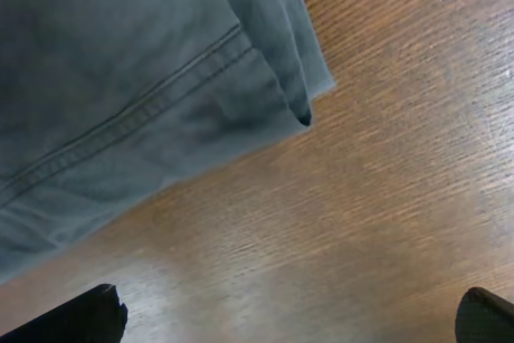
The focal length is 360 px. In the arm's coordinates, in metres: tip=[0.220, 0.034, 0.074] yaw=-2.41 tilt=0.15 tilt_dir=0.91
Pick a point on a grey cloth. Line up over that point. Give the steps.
Grey cloth: pixel (122, 77)
Spot straight below the gripper: (317, 165)
Error right in the picture ~ -0.081 m
Error up in the picture ~ 0.042 m
Picture right, in the arm's axes = (cos(yaw), sin(yaw)) = (cos(-2.41), sin(-2.41)) = (-0.744, -0.668)
Picture up, in the arm's axes = (-sin(yaw), cos(yaw)) = (0.668, -0.744)
Move = error right * picture right + error up * picture up = -0.081 * (-0.744, -0.668) + 0.042 * (0.668, -0.744) = (0.088, 0.023) m
Target = tip + move = (0.220, 0.034) + (0.088, 0.023) = (0.308, 0.057) m
Distance to move = sqrt(0.088**2 + 0.023**2) = 0.091 m
Lined up already (within 0.02 m)? 0.091 >= 0.02, so no
